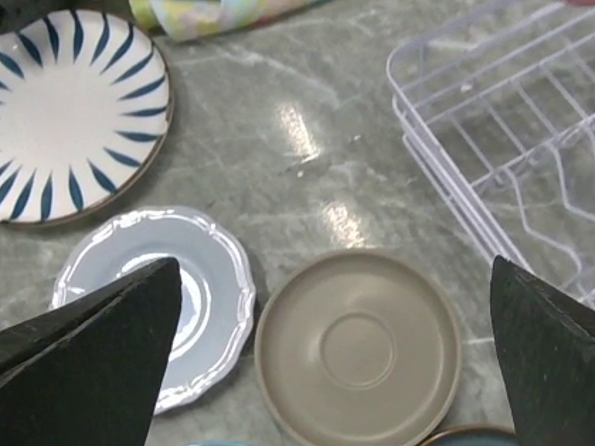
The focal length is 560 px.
Input: Can you tell how far pixel (x=383, y=190) is from the camera? Answer in inches. A rough figure will do. Say it as you would aloud.
Output: Seventeen inches.
Input: What distance separates pixel (x=80, y=285) from the camera? Answer in inches. A rough figure will do. Say it as you would aloud.
Output: Seventeen inches.
Input: what depth is pixel (x=376, y=262) at
Answer in inches. A rough figure will do. Say it as you would aloud.
Output: Sixteen inches.
Input: Camera-to-pixel (x=361, y=24) range? Answer in inches. A rough figure will do. Say it as you would aloud.
Output: Nineteen inches.
Input: camera to pixel (x=24, y=373) longer than camera to pixel (x=251, y=139)? (yes/no)
Output: No.
Input: Camera distance of pixel (x=502, y=357)? Answer in inches. A rough figure will do. Say it as you would aloud.
Output: Five inches.
